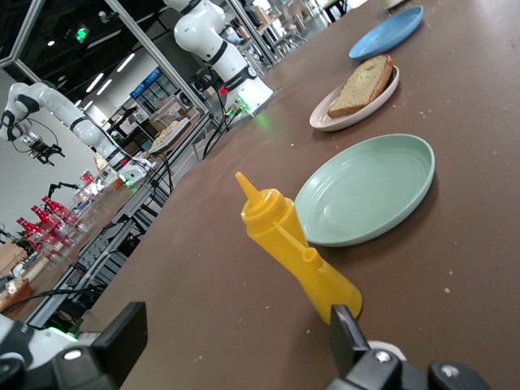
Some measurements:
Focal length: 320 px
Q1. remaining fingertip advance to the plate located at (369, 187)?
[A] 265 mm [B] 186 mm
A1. [A] 265 mm

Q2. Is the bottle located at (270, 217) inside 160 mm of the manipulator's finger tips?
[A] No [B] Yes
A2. [B] Yes

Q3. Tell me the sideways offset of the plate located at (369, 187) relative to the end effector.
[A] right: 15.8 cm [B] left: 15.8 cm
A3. [A] right: 15.8 cm

